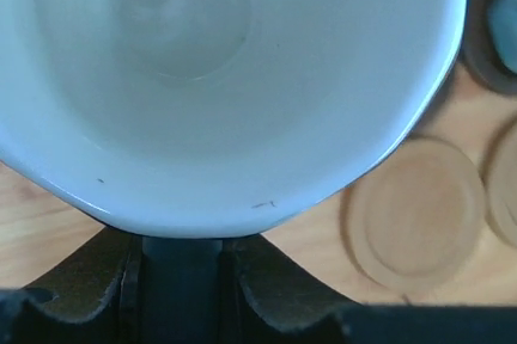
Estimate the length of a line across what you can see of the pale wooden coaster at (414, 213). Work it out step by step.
Real size ≈ 9.1 cm
Opposite edges: (363, 270), (471, 162)
Size in pixels = √((471 − 363)² + (270 − 162)²) = 153 px
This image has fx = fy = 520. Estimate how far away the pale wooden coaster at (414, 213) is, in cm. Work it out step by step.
Distance from the camera = focal length × real size / size in pixels = 520 × 9.1 / 153 = 30.9 cm
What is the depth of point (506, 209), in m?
0.31
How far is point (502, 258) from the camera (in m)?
0.32
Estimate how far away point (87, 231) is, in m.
0.26
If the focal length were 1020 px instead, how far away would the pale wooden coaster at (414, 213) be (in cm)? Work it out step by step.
Distance from the camera = focal length × real size / size in pixels = 1020 × 9.1 / 153 = 60.7 cm
